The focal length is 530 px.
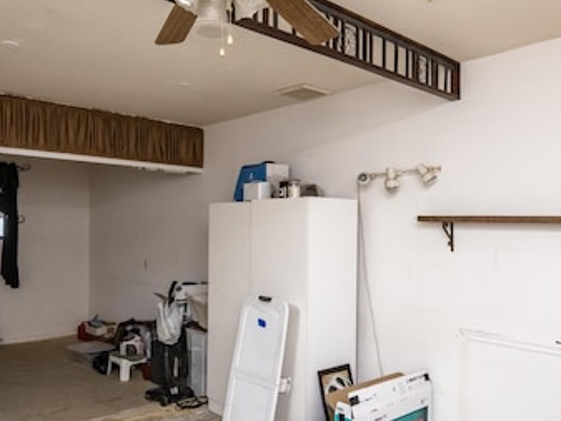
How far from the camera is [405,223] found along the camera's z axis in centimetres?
370

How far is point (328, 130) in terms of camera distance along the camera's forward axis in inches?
167

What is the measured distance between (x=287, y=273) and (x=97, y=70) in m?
1.85

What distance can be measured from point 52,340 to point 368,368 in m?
4.93

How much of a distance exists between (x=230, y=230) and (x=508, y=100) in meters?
2.14

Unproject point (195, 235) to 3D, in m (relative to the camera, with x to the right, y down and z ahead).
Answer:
(-0.90, 0.28, 5.55)

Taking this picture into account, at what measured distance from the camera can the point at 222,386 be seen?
426 cm

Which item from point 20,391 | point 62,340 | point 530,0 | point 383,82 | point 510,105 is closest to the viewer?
point 530,0

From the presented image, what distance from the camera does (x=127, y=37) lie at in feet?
9.71

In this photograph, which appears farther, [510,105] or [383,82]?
[383,82]

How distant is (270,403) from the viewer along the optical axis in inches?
134

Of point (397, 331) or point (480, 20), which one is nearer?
point (480, 20)

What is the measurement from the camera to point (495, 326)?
3.21m

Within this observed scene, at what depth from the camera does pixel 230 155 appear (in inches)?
202

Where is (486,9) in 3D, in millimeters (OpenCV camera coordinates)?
(973, -943, 2664)

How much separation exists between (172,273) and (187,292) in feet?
3.31

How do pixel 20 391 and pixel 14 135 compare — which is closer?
pixel 14 135

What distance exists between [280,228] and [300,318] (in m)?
0.65

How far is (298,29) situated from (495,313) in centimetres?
223

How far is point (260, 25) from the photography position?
2.20 m

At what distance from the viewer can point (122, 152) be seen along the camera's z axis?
4.70m

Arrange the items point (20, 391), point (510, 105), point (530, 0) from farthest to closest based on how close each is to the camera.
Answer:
point (20, 391) → point (510, 105) → point (530, 0)

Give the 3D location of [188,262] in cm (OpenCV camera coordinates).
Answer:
(-99, 56, 560)
